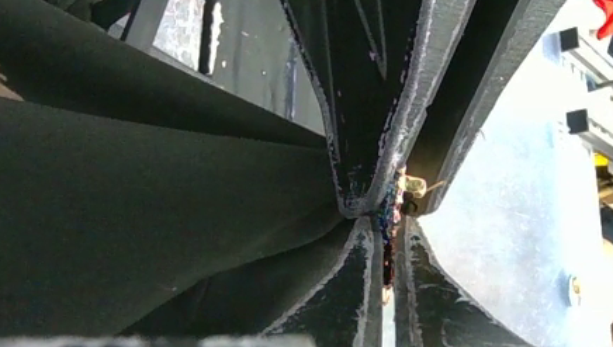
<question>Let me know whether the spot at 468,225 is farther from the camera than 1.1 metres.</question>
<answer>No</answer>
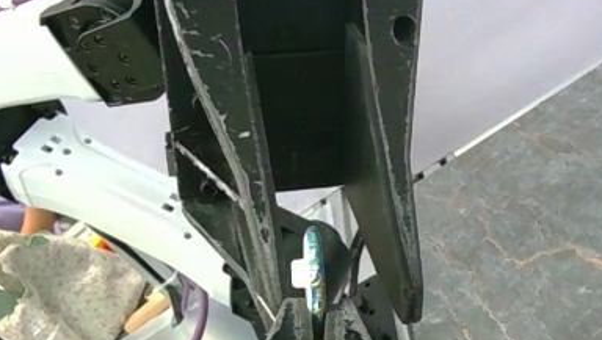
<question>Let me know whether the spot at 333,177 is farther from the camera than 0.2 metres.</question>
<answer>Yes</answer>
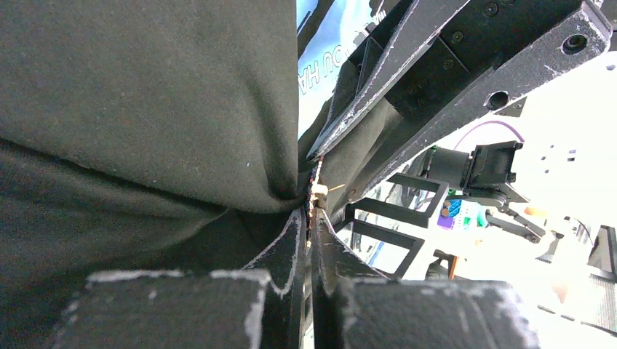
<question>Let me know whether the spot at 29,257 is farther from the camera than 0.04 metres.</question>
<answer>Yes</answer>
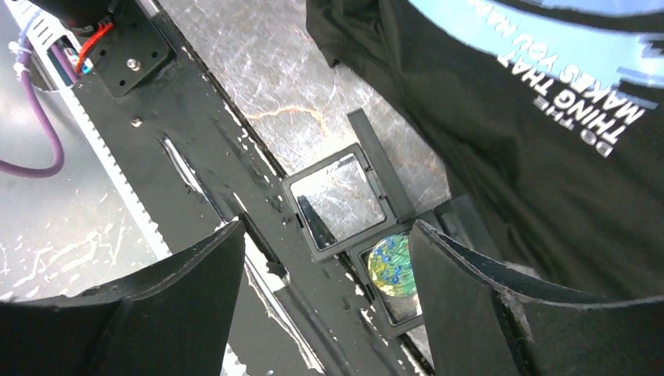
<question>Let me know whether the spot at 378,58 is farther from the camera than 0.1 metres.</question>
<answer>Yes</answer>
